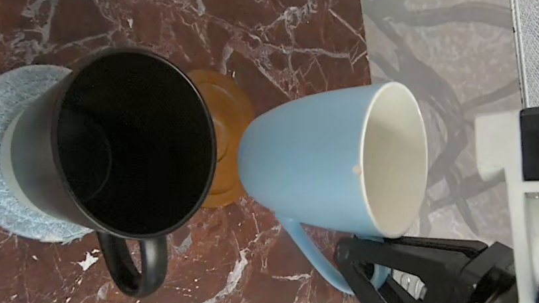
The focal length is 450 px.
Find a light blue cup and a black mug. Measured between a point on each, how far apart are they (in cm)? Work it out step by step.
Light blue cup: pixel (333, 156), depth ≈ 23.8 cm
Black mug: pixel (107, 156), depth ≈ 30.8 cm
Gap in the image plane ≈ 15.3 cm
Depth gap = 30.8 - 23.8 = 7.0 cm
Straight-line distance = √(gap in the image plane² + depth gap²) = √(15.3² + 7.0²) = 16.8 cm
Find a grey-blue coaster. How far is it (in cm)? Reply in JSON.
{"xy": [4, 95], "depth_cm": 26.7}
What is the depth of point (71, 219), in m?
0.22
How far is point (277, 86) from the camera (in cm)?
46.2
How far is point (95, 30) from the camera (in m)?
0.32
